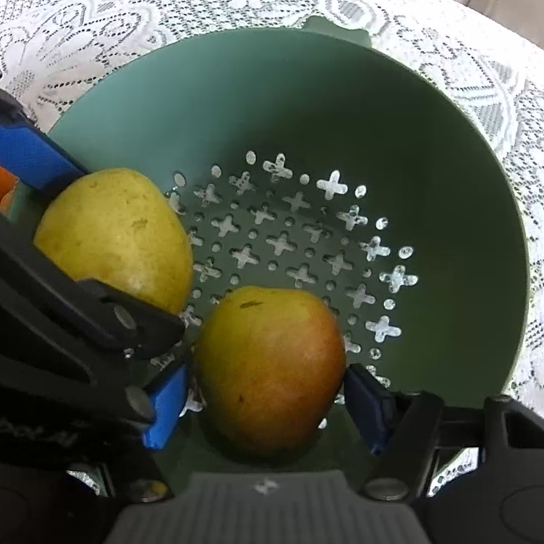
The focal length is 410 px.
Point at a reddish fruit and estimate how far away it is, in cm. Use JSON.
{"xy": [271, 363], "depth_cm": 11.7}
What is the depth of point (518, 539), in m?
0.040
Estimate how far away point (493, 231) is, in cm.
14.8
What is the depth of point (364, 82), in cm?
17.0
